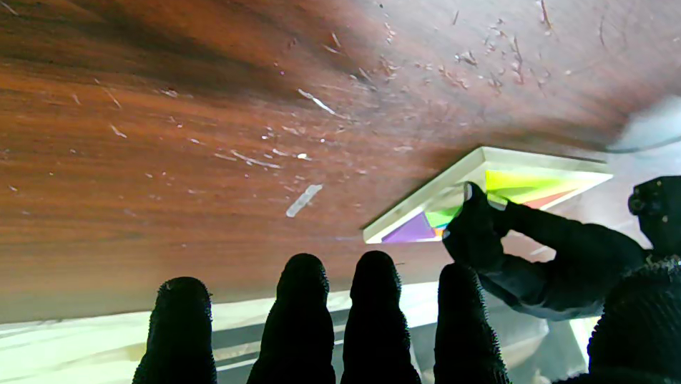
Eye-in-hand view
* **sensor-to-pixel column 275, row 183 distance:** 25 cm.
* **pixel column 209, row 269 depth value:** 41 cm.
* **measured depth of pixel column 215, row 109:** 17 cm.
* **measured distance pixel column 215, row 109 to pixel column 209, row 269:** 27 cm.
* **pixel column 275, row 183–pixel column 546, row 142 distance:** 19 cm.
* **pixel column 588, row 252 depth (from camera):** 25 cm.
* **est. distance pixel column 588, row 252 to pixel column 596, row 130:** 8 cm.
